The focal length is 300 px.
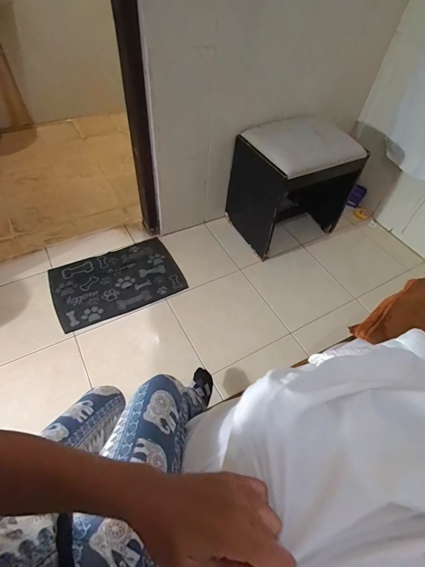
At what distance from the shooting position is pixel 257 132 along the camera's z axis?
4.255 ft

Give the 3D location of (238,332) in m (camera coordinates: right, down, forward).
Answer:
(0.114, 0.217, 1.322)

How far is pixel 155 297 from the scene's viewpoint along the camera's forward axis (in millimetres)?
1380

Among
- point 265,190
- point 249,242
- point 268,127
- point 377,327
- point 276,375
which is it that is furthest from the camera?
point 249,242

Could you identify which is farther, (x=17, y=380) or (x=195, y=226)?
(x=195, y=226)

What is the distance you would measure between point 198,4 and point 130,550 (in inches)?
59.34

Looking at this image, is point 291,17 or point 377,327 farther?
point 291,17

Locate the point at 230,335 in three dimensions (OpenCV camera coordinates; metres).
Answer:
(0.078, 0.230, 1.318)

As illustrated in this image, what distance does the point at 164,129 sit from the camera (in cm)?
126.6

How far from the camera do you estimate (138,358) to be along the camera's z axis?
49.52 inches

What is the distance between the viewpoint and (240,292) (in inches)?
54.94

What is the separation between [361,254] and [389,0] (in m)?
1.154

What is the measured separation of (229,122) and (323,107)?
62.1cm

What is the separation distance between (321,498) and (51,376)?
47.11 inches

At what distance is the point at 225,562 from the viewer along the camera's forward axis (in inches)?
7.71

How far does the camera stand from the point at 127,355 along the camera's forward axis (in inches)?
49.33

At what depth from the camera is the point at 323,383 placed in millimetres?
300

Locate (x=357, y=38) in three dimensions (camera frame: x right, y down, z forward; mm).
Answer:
(704, -1193, 1458)

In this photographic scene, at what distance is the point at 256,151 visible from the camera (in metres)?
1.354

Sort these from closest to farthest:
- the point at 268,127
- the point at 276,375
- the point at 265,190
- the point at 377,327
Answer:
the point at 276,375 < the point at 377,327 < the point at 268,127 < the point at 265,190

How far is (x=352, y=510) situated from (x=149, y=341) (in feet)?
3.699

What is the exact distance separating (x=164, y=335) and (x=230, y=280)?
0.409 meters

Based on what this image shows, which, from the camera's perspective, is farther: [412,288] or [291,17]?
[291,17]
